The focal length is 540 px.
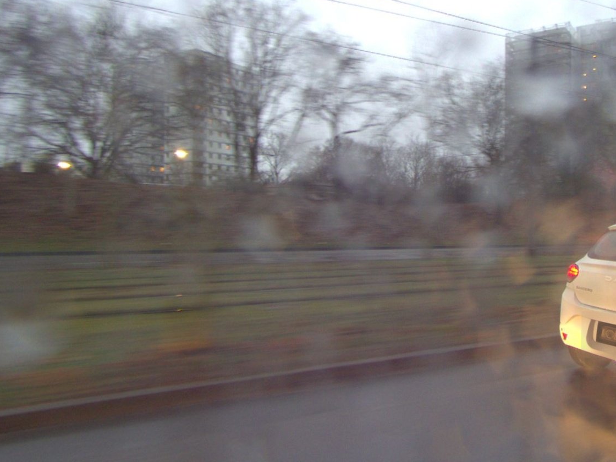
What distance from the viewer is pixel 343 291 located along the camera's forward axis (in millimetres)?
9277

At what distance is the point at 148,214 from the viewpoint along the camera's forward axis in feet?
82.1

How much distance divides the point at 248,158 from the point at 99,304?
29663 millimetres

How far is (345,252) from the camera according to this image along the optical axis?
16884 mm

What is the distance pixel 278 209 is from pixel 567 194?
1083 inches

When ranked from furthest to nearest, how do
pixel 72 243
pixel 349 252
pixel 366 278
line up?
pixel 72 243 > pixel 349 252 > pixel 366 278

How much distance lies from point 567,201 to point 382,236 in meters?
21.1

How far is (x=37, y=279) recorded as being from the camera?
11.1 m

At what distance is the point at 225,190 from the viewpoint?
2936cm

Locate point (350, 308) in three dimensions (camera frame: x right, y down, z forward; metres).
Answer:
(0.63, 1.06, 7.72)

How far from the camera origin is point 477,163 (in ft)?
116

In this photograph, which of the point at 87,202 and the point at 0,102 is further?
the point at 0,102

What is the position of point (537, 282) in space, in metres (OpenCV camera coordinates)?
(1.92, 0.42, 4.35)

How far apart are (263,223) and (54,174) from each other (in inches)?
388

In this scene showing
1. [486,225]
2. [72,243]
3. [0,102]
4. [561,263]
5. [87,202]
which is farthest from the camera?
[486,225]

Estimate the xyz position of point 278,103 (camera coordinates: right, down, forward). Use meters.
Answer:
(-1.96, -8.50, 37.95)

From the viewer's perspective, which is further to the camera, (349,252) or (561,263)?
(349,252)

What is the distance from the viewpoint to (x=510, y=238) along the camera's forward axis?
101 ft

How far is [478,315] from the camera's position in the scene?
6892mm

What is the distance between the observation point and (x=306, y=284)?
1036 centimetres

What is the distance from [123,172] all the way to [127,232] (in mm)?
9510

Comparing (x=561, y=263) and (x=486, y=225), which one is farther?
(x=486, y=225)

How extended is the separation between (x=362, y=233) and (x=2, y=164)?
17411 millimetres
